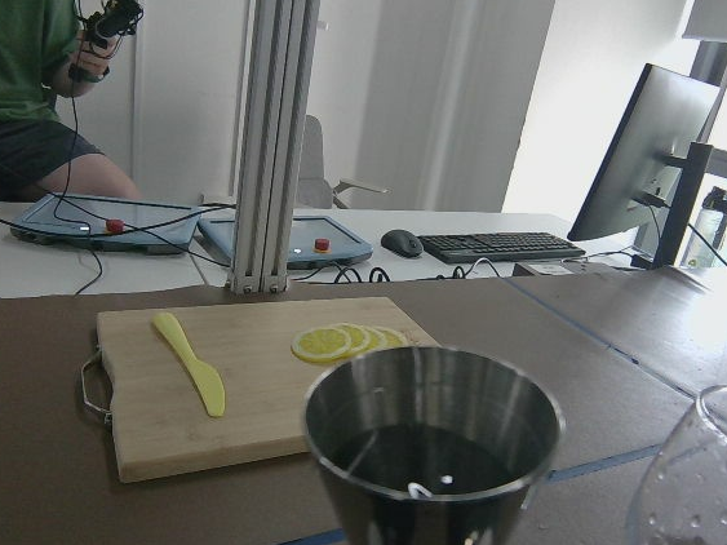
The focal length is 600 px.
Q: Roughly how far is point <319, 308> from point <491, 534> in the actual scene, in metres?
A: 0.51 m.
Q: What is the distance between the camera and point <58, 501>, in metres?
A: 0.39 m.
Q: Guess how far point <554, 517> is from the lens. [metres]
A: 0.44 m.
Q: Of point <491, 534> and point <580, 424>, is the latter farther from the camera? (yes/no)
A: Yes.
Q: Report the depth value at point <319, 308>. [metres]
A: 0.68 m.
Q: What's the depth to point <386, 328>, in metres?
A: 0.65 m.
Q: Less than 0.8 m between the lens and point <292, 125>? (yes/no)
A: Yes.
